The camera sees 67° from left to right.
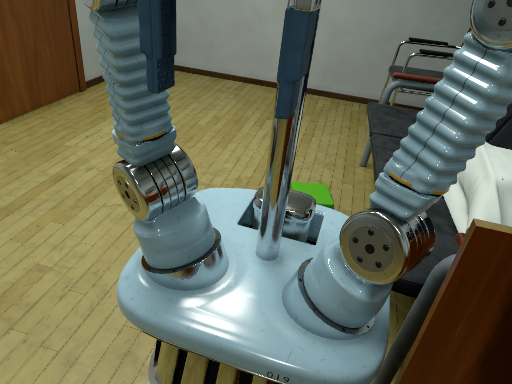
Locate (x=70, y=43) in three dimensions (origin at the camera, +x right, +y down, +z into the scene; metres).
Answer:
(-1.372, -1.099, 2.855)

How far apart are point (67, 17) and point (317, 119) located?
198.8 centimetres

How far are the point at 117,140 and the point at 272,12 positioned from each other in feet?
10.496

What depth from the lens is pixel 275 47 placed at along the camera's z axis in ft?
11.646

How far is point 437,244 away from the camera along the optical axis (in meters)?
1.079

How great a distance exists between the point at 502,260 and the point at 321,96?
3202 mm

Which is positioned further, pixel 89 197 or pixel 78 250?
pixel 89 197

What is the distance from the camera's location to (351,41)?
335.8 cm

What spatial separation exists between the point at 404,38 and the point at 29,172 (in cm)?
296.7

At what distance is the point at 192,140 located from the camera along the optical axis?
8.228 feet

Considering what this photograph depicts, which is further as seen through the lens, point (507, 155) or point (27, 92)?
point (27, 92)

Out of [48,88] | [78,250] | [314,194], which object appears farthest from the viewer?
[48,88]

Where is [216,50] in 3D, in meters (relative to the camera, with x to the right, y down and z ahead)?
(-0.379, -1.359, 3.707)

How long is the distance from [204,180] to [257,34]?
2025mm

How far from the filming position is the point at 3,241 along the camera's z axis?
4.995 ft

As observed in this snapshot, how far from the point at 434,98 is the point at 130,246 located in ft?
4.427

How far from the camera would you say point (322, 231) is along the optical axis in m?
0.896

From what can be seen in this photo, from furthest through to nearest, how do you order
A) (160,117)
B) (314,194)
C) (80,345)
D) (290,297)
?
(314,194)
(80,345)
(290,297)
(160,117)

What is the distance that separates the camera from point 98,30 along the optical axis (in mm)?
504

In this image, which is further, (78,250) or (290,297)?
(78,250)

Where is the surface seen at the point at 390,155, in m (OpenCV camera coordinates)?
(0.546, -0.148, 1.565)

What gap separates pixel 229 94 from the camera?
11.190 ft

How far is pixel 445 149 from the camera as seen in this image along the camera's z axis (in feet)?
1.601
